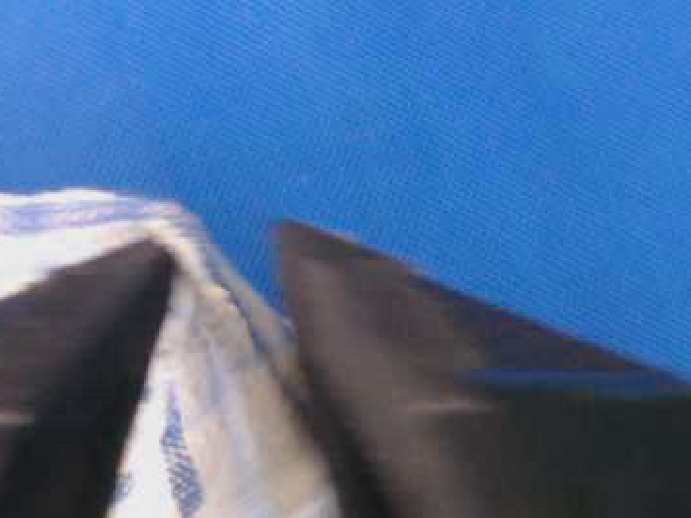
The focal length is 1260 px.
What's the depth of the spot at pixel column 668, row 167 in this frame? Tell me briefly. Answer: I'd estimate 26.1 centimetres.
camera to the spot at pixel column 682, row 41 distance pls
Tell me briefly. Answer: It's roughly 27.0 centimetres from the lens.
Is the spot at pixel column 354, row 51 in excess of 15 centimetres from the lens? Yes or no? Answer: yes
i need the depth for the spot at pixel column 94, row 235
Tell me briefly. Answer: Around 23.5 centimetres.
